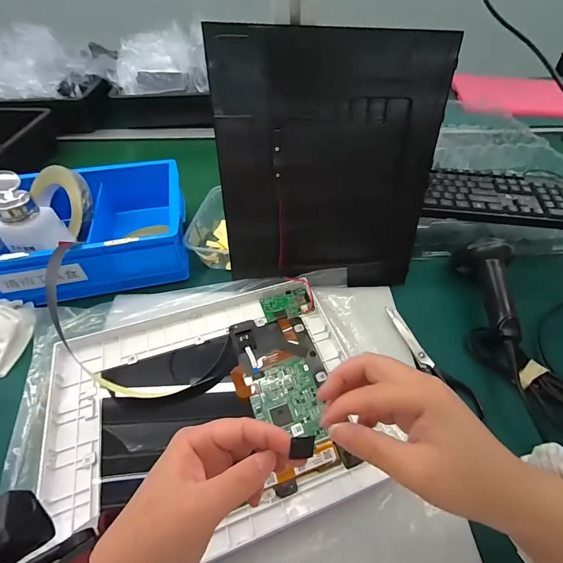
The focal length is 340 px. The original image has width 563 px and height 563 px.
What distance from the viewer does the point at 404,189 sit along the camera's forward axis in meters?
0.399

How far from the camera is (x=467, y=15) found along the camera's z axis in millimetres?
566

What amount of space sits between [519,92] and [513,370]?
977mm

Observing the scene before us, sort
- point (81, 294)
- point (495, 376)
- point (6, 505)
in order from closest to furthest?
point (6, 505)
point (495, 376)
point (81, 294)

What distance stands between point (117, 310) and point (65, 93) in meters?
0.608

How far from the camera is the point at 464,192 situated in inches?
19.19

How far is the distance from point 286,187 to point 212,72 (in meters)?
0.130

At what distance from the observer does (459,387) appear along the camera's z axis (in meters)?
0.362

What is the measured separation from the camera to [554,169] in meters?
0.629

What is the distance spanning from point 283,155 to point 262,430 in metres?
0.284

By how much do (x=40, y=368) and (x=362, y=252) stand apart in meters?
0.406

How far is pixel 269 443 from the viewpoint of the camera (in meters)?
0.193

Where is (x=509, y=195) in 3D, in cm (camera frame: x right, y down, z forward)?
(34.5, -12.8, 48.5)

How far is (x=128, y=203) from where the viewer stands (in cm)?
60.3

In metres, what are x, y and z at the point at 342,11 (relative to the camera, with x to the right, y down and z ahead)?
(0.126, -0.541, 0.677)

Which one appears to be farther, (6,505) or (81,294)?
(81,294)

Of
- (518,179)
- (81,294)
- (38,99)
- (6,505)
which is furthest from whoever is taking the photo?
(38,99)

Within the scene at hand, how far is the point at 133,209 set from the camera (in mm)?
615

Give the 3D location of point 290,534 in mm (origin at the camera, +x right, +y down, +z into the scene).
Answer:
(9, 212, 277)

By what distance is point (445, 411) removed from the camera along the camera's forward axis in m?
0.171

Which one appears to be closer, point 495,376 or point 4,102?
point 495,376

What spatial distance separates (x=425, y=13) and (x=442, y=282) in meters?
0.508

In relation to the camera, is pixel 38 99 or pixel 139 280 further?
pixel 38 99
